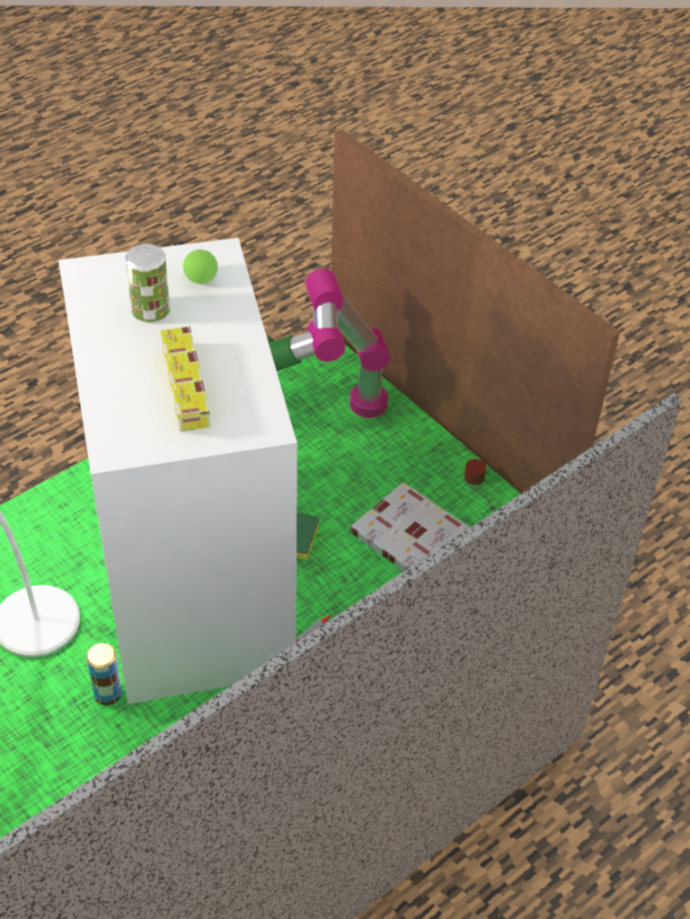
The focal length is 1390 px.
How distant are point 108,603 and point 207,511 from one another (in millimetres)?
602

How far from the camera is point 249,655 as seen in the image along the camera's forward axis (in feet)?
8.436

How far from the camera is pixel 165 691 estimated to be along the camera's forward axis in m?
2.595

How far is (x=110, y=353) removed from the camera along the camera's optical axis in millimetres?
2292

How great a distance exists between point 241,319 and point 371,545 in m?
0.689

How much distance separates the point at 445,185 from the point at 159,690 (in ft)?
8.598

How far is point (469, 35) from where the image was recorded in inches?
210.98

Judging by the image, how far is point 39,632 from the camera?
267.8 cm

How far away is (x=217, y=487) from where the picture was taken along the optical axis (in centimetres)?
220.4

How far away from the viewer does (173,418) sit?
2.196 meters

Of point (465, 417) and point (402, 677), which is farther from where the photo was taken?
point (465, 417)

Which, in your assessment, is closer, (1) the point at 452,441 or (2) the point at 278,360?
(2) the point at 278,360

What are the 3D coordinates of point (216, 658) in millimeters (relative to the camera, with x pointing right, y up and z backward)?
(-237, -365, -2553)

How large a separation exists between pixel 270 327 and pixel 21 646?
1.784 meters

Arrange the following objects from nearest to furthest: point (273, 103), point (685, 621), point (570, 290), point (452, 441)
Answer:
1. point (452, 441)
2. point (685, 621)
3. point (570, 290)
4. point (273, 103)

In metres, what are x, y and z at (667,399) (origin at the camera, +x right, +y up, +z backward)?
(0.565, 0.105, -2.439)

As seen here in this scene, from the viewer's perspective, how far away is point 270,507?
2270 millimetres
